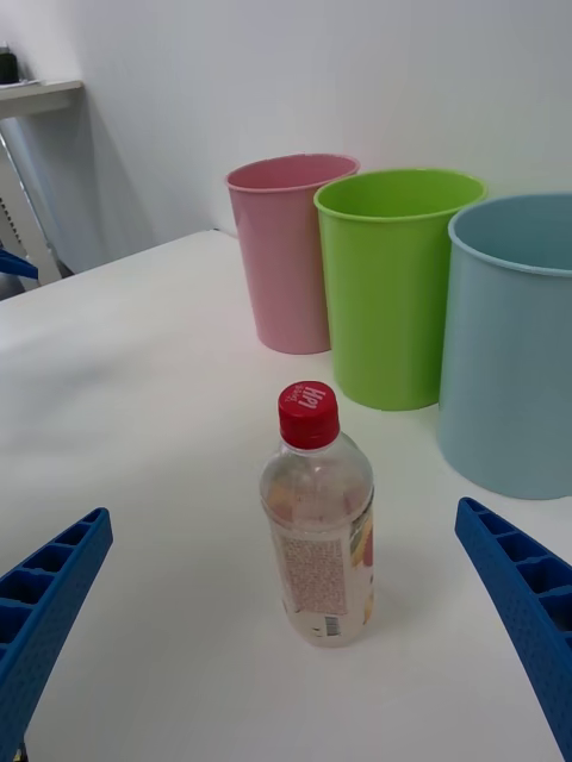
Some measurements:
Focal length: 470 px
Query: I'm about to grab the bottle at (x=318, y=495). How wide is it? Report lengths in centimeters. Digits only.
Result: 6
